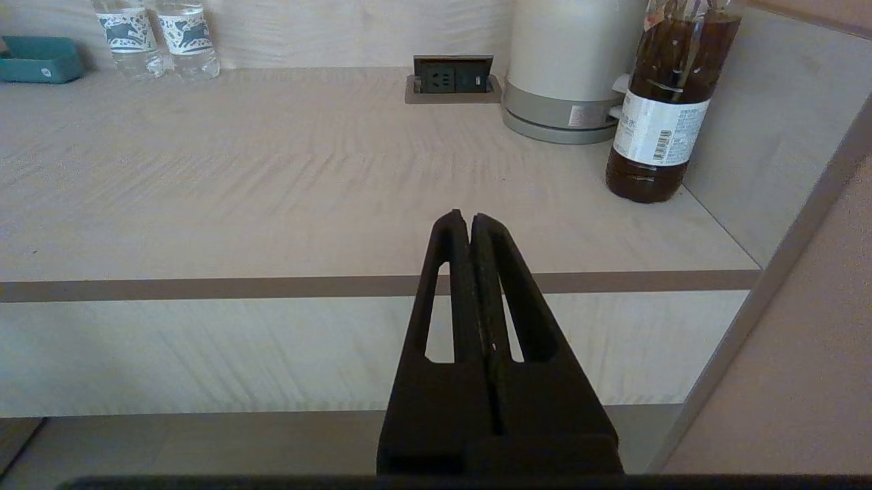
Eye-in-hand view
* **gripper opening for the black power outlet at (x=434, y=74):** 5.2 cm
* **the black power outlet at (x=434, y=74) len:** 10.2 cm
